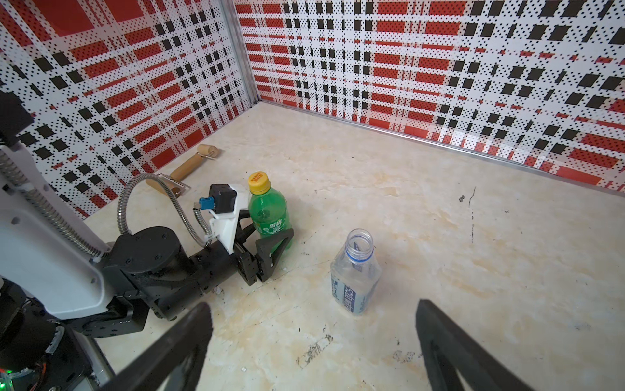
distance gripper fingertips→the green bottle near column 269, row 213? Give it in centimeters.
Around 26.0 cm.
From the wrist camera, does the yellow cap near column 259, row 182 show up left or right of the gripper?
Left.
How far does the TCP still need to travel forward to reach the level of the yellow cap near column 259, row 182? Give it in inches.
Around 8.9 in.
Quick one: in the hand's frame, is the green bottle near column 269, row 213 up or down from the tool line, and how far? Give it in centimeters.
Down: 9.3 cm.
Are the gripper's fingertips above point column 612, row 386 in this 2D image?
Yes.
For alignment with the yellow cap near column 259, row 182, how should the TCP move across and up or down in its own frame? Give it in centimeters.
Left: 8.2 cm, then down: 4.3 cm.
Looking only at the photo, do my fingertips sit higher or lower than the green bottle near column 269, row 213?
Lower.
